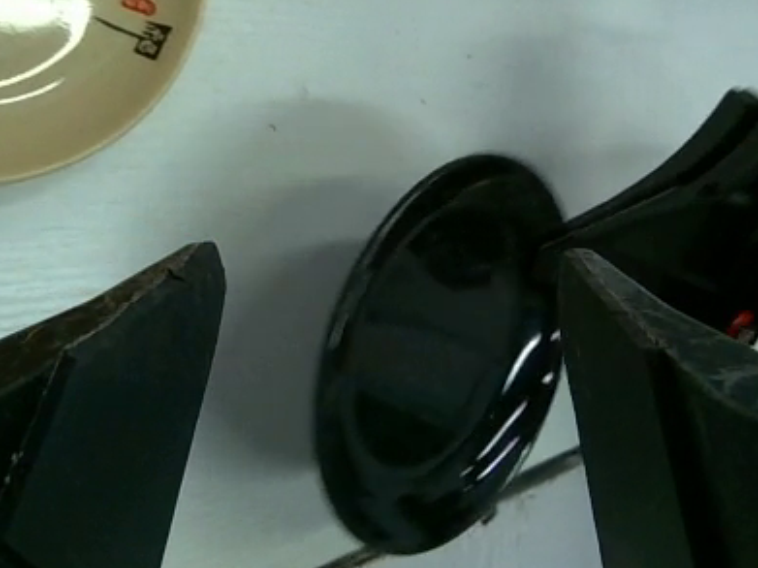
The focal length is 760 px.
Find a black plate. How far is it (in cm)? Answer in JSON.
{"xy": [442, 349], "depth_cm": 28.7}
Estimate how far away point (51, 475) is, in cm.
8.2
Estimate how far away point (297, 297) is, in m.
0.31
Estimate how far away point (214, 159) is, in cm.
28.3
